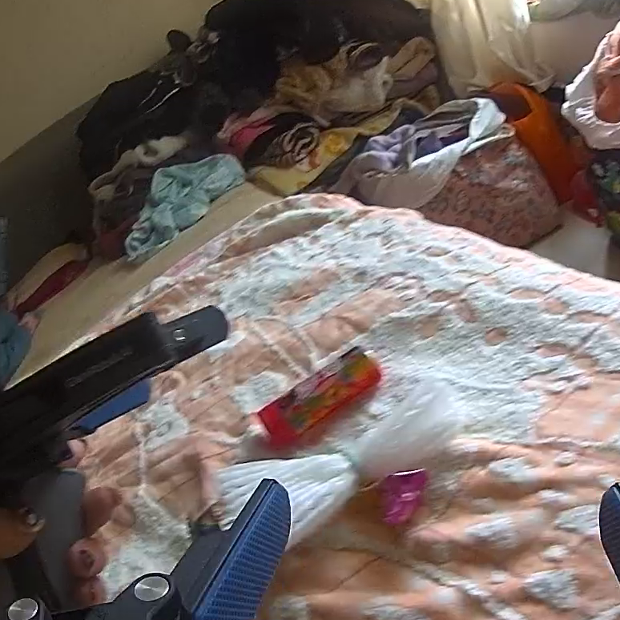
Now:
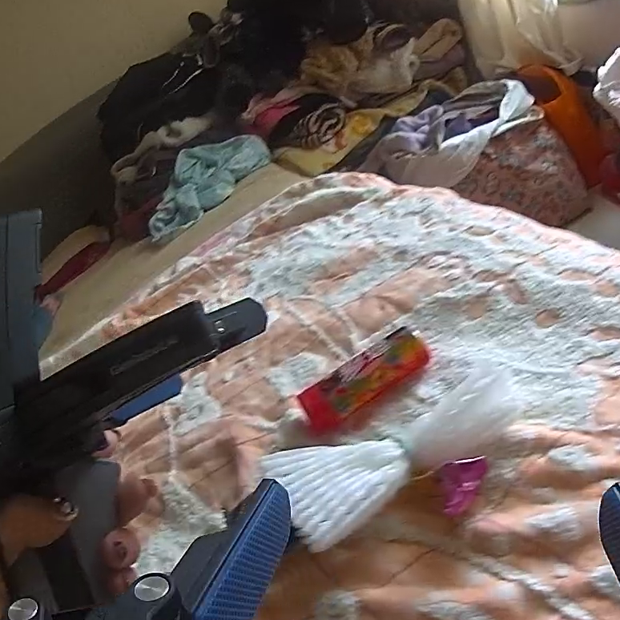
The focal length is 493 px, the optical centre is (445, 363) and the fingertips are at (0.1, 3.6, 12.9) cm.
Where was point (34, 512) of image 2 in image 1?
[0, 523]
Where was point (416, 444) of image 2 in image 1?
[363, 458]
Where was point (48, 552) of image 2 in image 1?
[14, 563]
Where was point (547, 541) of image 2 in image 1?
[484, 548]
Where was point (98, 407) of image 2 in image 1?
[59, 417]
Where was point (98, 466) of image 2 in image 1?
[63, 476]
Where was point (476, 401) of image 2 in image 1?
[419, 416]
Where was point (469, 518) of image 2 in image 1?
[412, 527]
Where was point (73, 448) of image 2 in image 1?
[38, 459]
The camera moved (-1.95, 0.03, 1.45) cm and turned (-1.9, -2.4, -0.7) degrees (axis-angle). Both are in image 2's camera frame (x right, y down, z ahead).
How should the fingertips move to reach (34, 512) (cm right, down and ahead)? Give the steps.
In image 1: (0, 523)
Lens distortion: too large to triangulate
Depth by eye ≈ 13.2 cm
Right of the camera ≈ -15.7 cm
Down from the camera ≈ 5.7 cm
From the fingertips = (right, down, depth) − fingertips = (-15.7, 5.7, 13.2) − (0.1, 3.6, 12.9) = (-15.8, 2.1, 0.3) cm
Would the fingertips close on that exact spot? no
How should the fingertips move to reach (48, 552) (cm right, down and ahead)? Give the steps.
In image 1: (14, 563)
Lens distortion: too large to triangulate
Depth by eye ≈ 13.5 cm
Right of the camera ≈ -15.6 cm
Down from the camera ≈ 7.4 cm
From the fingertips = (right, down, depth) − fingertips = (-15.6, 7.4, 13.5) − (0.1, 3.6, 12.9) = (-15.7, 3.8, 0.6) cm
Would the fingertips close on that exact spot? no
